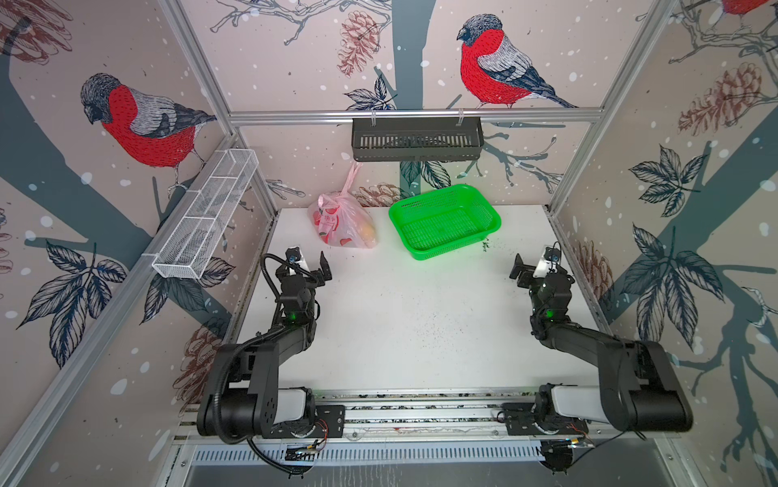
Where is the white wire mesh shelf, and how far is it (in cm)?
(233, 168), 94.7 cm
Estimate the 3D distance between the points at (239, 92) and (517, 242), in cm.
109.8
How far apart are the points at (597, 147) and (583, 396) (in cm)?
85.1
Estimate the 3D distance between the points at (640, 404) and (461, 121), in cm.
81.6
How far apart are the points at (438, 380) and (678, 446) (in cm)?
58.8
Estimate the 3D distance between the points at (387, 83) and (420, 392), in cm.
91.9
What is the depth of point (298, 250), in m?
0.758
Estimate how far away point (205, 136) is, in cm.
89.1
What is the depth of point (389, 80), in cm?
91.9
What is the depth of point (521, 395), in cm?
80.8
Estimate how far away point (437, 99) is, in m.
0.960
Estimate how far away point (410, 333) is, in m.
0.903
